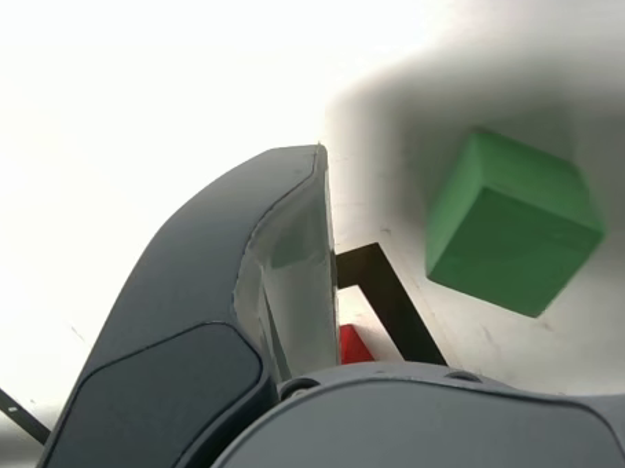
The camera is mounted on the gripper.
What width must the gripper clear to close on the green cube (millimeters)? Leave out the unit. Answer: 52
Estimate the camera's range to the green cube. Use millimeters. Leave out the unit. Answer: 158
